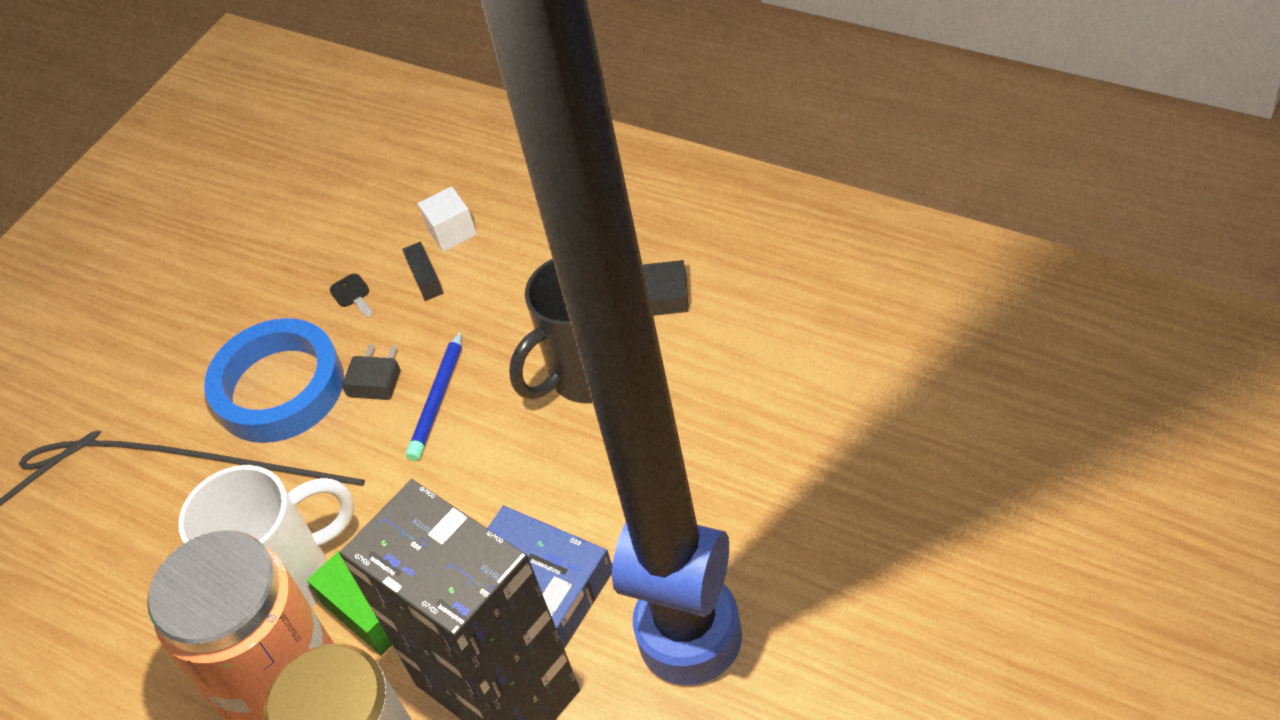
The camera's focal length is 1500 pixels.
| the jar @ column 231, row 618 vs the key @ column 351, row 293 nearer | The jar. |
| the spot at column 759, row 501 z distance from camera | 1053 millimetres. |
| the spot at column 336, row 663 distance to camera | 896 millimetres. |
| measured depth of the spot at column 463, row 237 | 1250 millimetres. |
